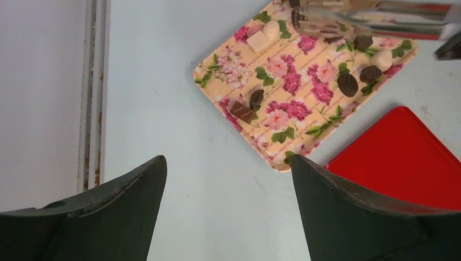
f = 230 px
Query: what's the camera-frame offset from the floral tray at (305,117) to the chocolate at (348,84) (left/right, up/down, forward/back)? Use centimetres. Positive means right and down and forward.
Result: [6, -5, -1]
Query: Does the chocolate at (348,84) measure under 5 cm across?
Result: yes
